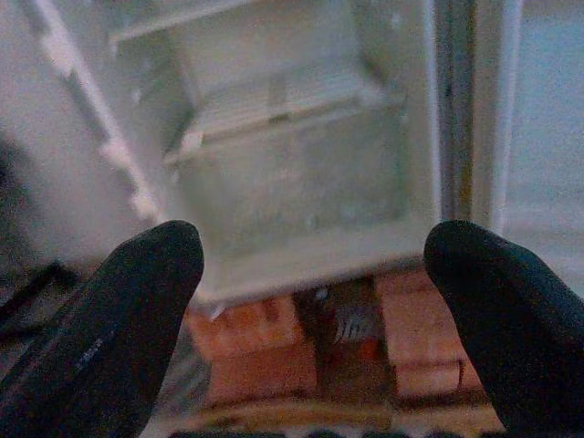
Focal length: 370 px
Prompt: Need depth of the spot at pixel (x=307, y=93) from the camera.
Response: 542 millimeters

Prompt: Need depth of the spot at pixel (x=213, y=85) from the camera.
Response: 726 millimeters

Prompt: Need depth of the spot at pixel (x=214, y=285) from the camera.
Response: 631 millimeters

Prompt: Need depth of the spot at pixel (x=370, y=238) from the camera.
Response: 629 millimeters

